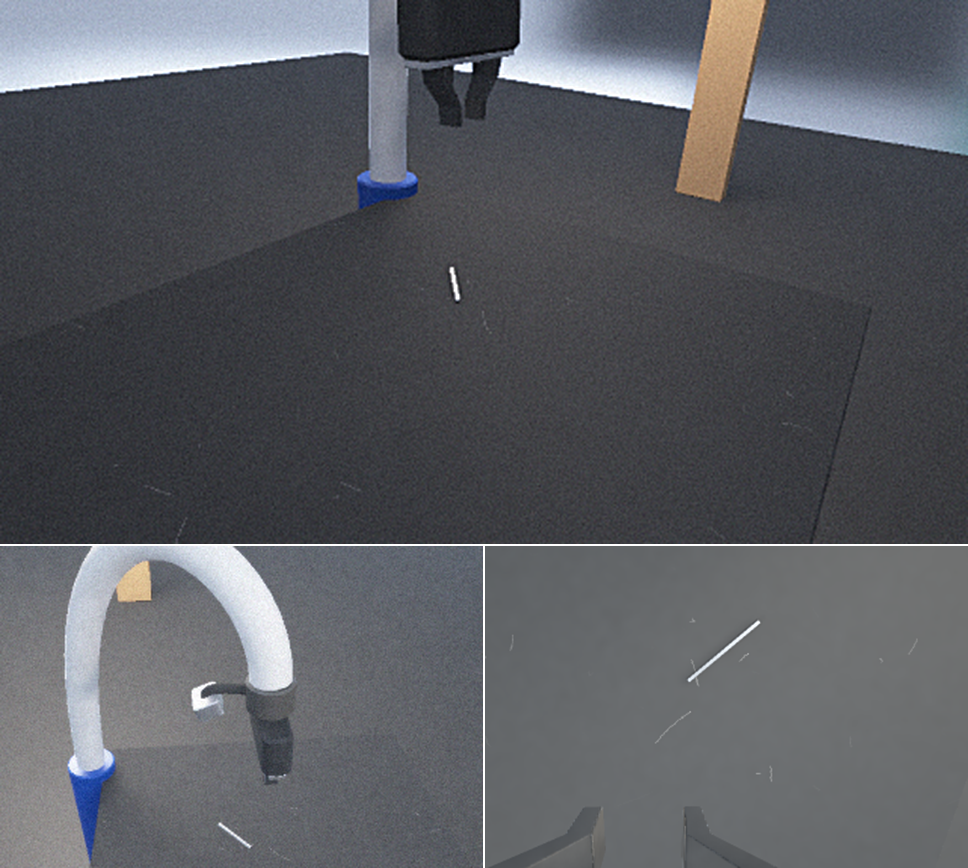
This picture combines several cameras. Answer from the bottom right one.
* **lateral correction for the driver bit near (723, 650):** Right.
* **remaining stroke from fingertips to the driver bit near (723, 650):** 19 cm.
